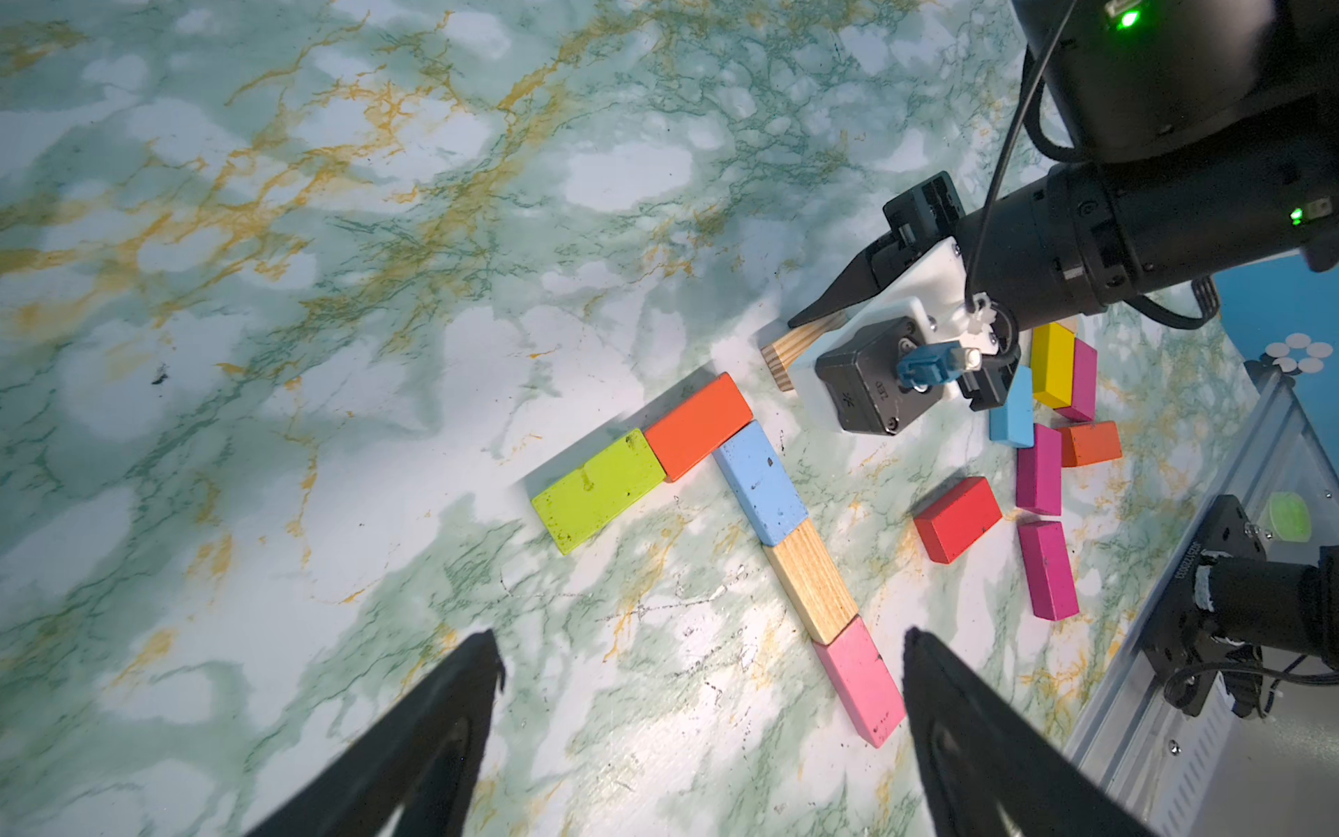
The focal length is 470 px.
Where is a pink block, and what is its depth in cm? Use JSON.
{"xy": [853, 660], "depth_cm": 26.2}
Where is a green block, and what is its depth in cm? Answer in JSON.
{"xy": [593, 495], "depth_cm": 22.5}
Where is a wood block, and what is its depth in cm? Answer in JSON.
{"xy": [802, 562], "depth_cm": 26.2}
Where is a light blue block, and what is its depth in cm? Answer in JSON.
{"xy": [746, 457], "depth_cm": 26.0}
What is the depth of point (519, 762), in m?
0.208
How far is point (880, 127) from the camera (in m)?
0.368
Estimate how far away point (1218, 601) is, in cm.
38.2
